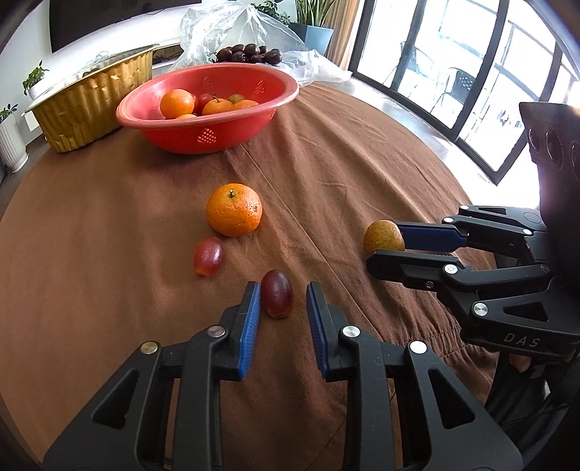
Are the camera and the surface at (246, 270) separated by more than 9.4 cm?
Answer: Yes
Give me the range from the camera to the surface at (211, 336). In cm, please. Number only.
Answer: 7.3
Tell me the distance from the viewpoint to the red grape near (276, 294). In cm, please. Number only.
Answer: 12.0
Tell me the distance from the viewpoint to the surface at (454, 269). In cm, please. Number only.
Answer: 8.2
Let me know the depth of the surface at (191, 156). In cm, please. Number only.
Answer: 20.1
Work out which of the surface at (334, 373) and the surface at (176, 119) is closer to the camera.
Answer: surface at (334, 373)
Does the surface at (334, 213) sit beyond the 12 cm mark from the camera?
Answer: Yes
